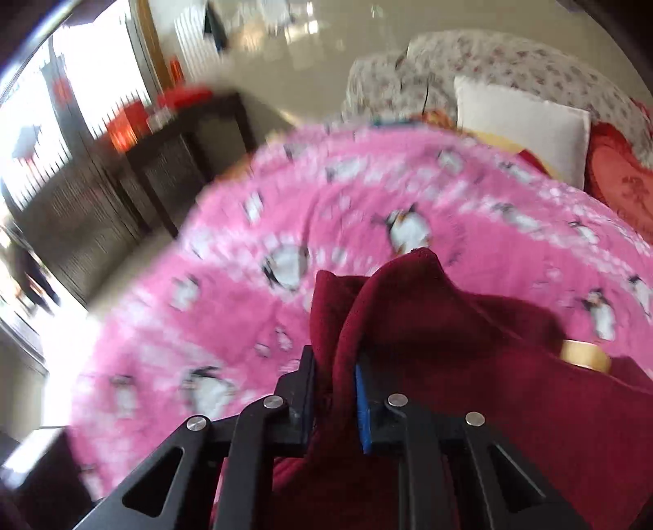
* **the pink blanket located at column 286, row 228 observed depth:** 23 centimetres
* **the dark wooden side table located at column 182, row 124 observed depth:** 105 centimetres
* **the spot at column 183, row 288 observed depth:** 24 centimetres
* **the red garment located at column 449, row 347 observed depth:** 12 centimetres
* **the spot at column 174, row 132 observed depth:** 104 centimetres
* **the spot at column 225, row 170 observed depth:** 188 centimetres
